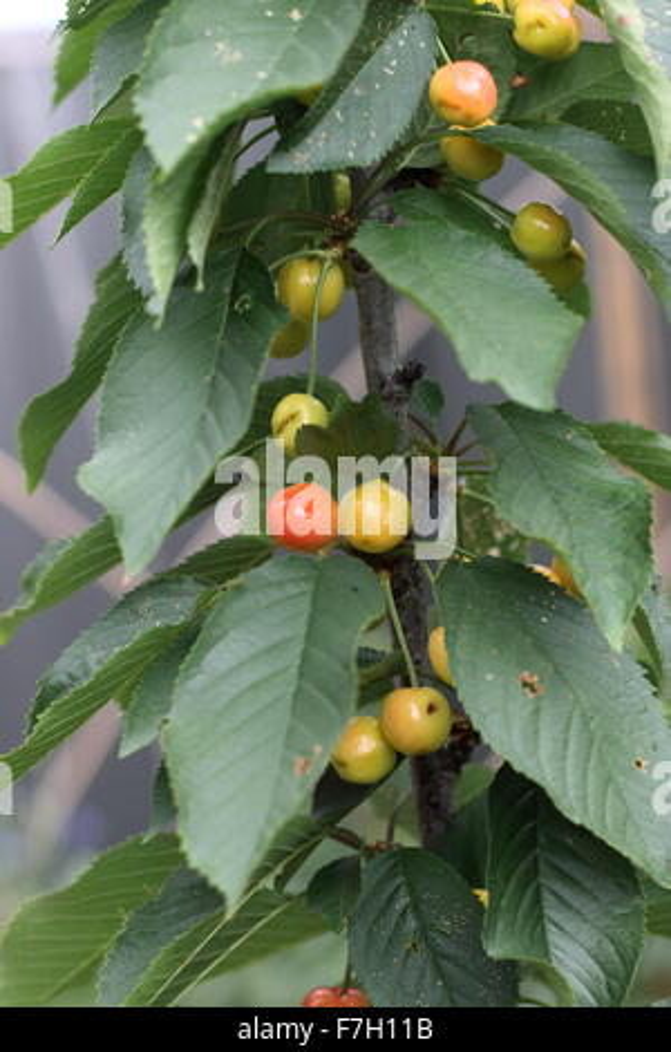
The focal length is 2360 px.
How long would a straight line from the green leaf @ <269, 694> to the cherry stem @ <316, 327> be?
Roughly 5.0 in in a straight line.
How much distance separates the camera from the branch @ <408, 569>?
Around 27.4 in.
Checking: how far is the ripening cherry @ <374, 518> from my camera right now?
It's about 25.1 in away.
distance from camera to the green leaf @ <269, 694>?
Looks like 23.2 in.
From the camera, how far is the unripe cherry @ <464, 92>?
About 25.2 in from the camera.
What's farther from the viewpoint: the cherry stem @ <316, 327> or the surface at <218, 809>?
The more distant is the cherry stem @ <316, 327>.
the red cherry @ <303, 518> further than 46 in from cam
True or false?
False.
